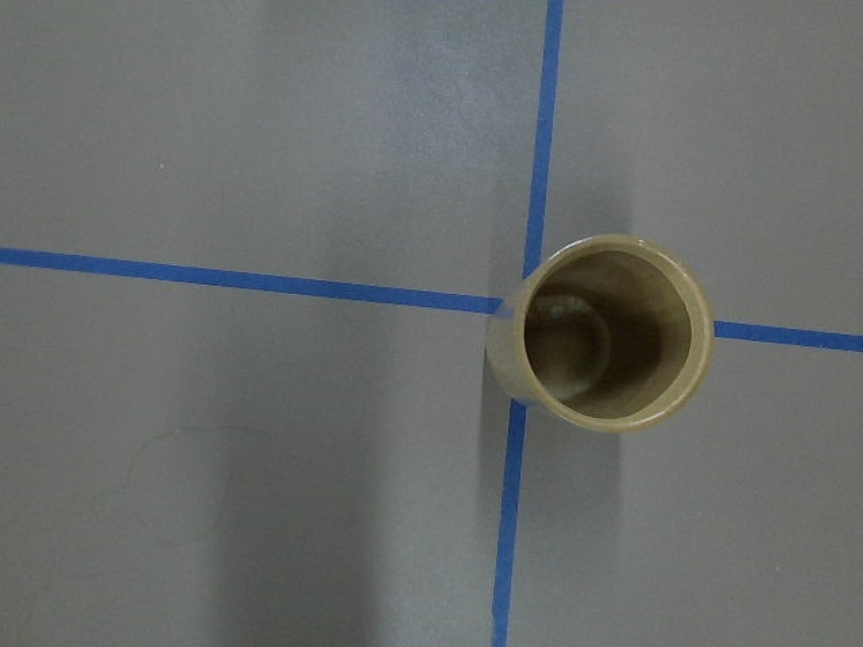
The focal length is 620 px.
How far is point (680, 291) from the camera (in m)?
0.273
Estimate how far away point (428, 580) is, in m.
0.368
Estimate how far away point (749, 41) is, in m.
0.404
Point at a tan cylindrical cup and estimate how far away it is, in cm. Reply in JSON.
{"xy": [600, 340], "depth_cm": 37.7}
